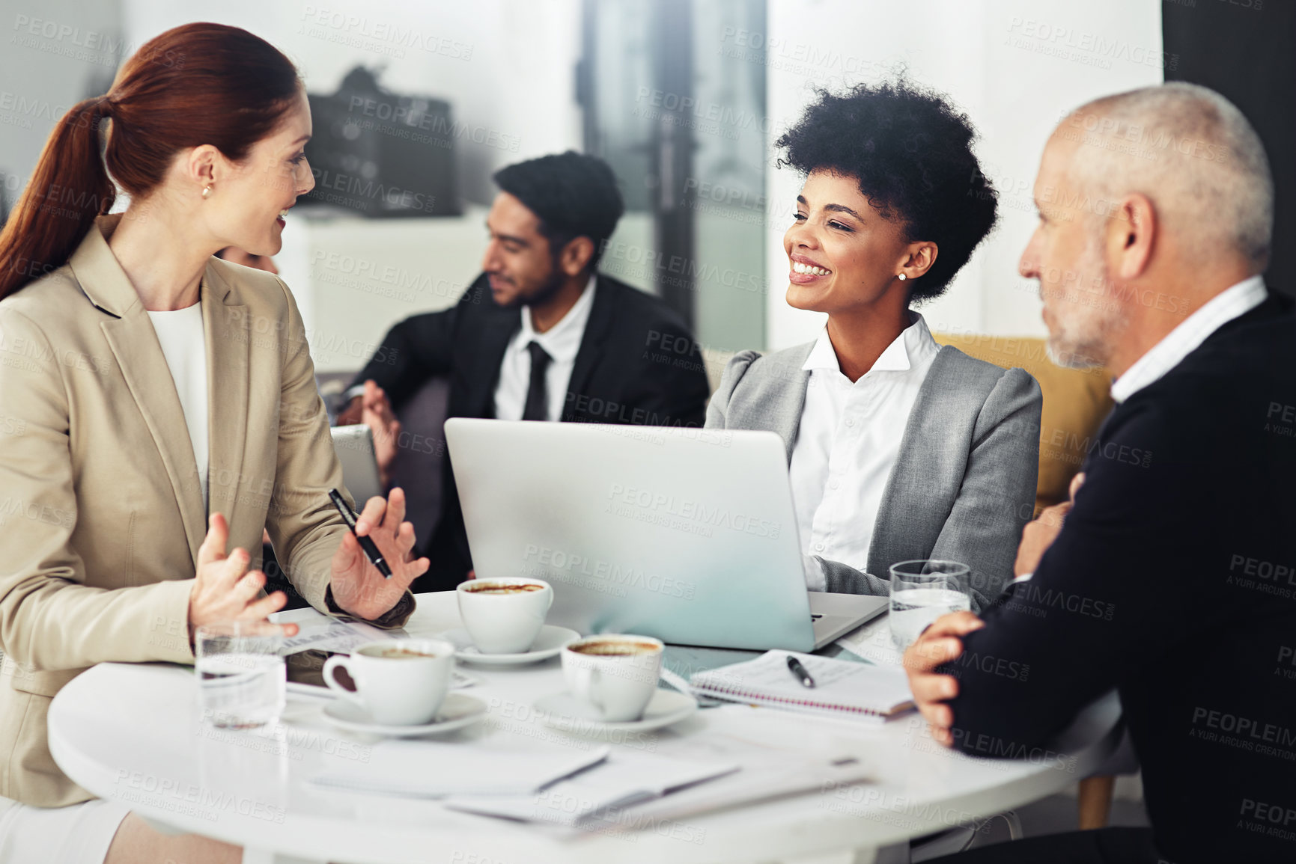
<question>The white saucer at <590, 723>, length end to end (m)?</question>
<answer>0.14 m</answer>
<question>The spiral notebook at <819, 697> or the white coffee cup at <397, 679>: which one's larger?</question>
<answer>the spiral notebook</answer>
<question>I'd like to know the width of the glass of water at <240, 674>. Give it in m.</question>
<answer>0.08 m</answer>
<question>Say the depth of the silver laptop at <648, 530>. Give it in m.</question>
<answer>1.67 m</answer>
